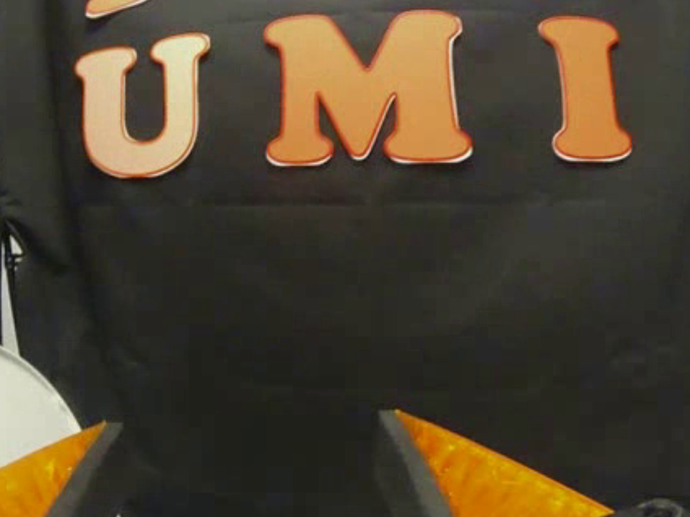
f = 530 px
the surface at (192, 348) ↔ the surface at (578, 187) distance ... 88.9 centimeters
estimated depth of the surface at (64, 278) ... 119.8 centimeters
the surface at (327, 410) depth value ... 110.6 centimeters
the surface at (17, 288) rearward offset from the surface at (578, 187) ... 20.8 centimeters
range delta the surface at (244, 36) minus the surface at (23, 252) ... -16.6 centimeters
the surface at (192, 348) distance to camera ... 113.3 centimeters
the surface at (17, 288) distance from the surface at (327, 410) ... 83.6 centimeters
